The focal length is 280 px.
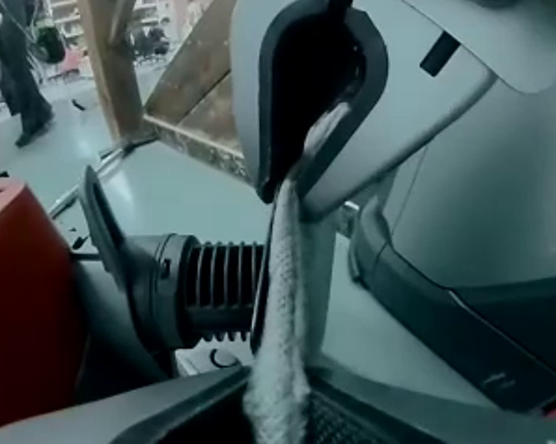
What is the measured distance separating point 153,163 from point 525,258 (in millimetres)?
1171

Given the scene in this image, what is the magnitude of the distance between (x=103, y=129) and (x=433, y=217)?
1737 millimetres

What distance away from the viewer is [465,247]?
362 mm

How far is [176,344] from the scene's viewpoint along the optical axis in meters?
0.11

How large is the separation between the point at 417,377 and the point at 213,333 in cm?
48.7

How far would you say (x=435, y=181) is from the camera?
14.75 inches

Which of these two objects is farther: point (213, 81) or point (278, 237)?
point (213, 81)

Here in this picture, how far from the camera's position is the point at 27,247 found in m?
0.09

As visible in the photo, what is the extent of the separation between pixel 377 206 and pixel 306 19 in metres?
0.51

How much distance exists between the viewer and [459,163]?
0.33m

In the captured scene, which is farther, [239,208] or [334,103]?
[239,208]

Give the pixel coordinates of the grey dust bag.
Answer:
(282, 301)

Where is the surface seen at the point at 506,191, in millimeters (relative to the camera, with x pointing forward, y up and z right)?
(292, 39, 279)

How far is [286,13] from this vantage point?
8.9cm

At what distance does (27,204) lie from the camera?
0.309 ft

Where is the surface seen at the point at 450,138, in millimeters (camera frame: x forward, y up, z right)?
(334, 111, 227)

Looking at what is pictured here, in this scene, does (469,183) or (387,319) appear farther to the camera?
(387,319)

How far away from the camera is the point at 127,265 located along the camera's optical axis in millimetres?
112
